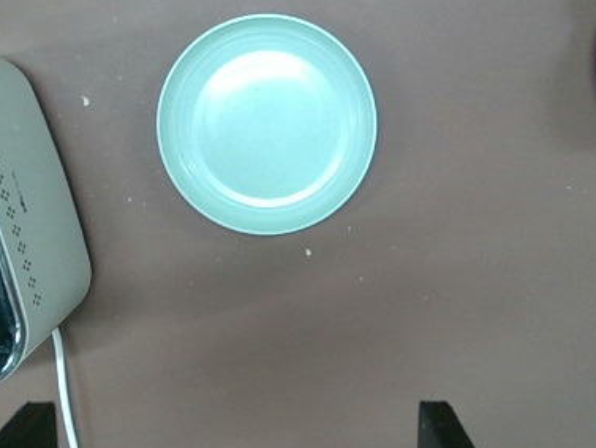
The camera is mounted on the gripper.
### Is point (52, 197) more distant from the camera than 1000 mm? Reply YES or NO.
NO.

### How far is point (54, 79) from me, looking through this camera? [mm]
556

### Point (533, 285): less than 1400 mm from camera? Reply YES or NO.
YES.

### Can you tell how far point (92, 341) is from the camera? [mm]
605

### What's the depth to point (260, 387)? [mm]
621

